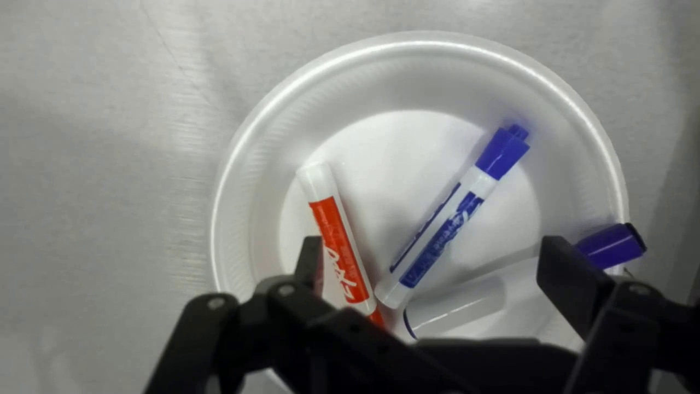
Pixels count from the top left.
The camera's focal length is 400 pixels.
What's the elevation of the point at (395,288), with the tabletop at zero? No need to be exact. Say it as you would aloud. Two centimetres.
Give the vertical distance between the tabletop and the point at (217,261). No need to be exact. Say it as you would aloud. Two centimetres.
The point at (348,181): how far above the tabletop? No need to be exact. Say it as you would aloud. Zero centimetres.
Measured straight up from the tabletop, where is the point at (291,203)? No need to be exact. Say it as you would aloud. Zero centimetres.
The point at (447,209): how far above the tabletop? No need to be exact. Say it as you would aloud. Two centimetres.
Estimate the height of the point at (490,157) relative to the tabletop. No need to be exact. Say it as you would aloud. Two centimetres.
